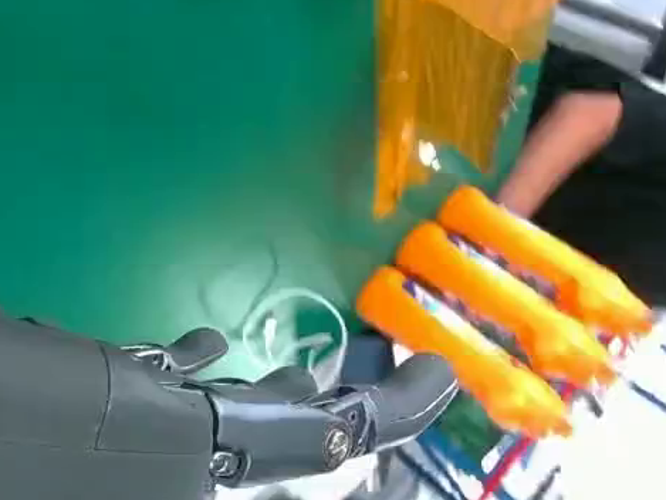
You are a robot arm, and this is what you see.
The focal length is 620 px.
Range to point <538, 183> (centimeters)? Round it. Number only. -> 91
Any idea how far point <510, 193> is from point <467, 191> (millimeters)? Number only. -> 137
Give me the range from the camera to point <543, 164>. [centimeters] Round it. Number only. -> 90
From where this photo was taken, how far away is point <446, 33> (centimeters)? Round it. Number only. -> 48
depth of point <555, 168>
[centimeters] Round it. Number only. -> 90
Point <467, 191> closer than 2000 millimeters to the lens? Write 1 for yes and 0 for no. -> 1
